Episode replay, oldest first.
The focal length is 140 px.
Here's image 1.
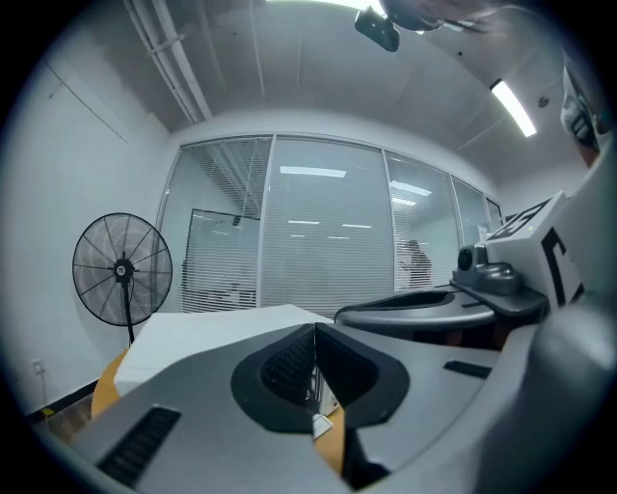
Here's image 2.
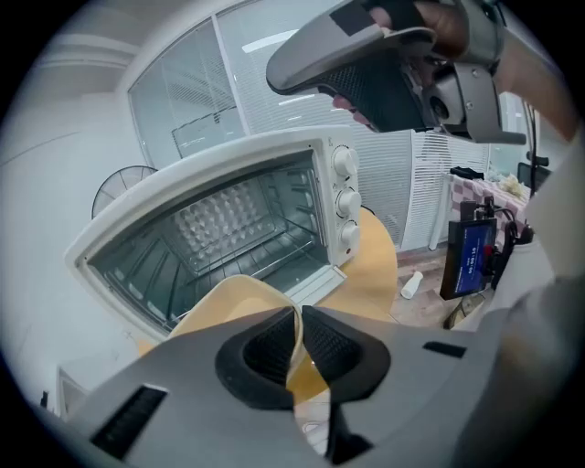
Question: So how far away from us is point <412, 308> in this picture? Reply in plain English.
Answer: Judging by eye, point <412, 308> is 37 in from the camera.

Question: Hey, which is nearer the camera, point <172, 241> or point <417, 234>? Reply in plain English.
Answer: Comparing point <172, 241> with point <417, 234>, the nearer to the camera is point <172, 241>.

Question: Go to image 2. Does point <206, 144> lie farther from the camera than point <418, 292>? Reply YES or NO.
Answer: NO

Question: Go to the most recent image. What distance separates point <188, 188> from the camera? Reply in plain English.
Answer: The z-distance from the camera to point <188, 188> is 4 in.

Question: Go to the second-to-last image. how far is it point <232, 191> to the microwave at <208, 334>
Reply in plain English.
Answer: The microwave at <208, 334> lies at a distance from point <232, 191> of about 46 in.

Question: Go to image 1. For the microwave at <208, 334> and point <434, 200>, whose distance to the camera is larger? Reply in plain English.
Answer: Of the microwave at <208, 334> and point <434, 200>, the more distant from the viewpoint is point <434, 200>.

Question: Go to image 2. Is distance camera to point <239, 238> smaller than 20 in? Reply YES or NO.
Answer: YES

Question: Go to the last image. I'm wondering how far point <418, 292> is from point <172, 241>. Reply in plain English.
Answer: The Euclidean distance from point <172, 241> to point <418, 292> measures 70 in.

